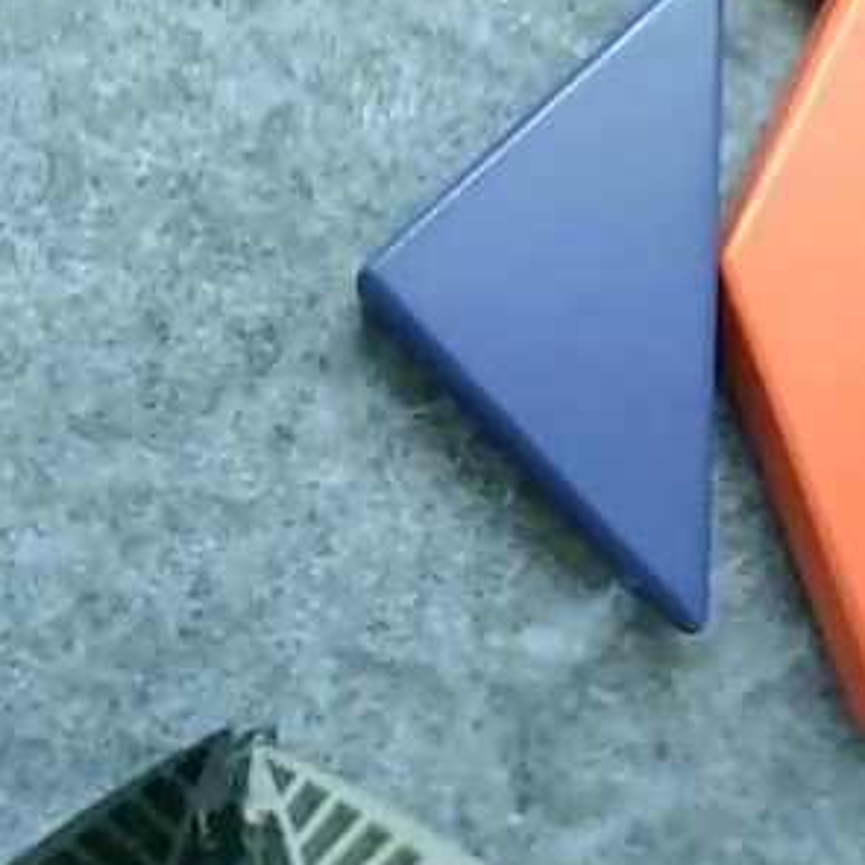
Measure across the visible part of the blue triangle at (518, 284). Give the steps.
Actual size ≈ 3.4 cm
Opposite edges: (359, 280), (716, 290)
Size in the image = √((716 − 359)² + (290 − 280)²) = 357 px
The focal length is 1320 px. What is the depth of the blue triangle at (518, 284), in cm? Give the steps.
Depth = focal length × actual size / size in the image = 1320 × 3.4 / 357 = 12.6 cm
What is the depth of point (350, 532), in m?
0.132
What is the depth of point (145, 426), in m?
0.132
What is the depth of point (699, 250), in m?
0.126
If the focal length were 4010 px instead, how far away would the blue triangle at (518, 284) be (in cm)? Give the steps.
Depth = focal length × actual size / size in the image = 4010 × 3.4 / 357 = 38.2 cm
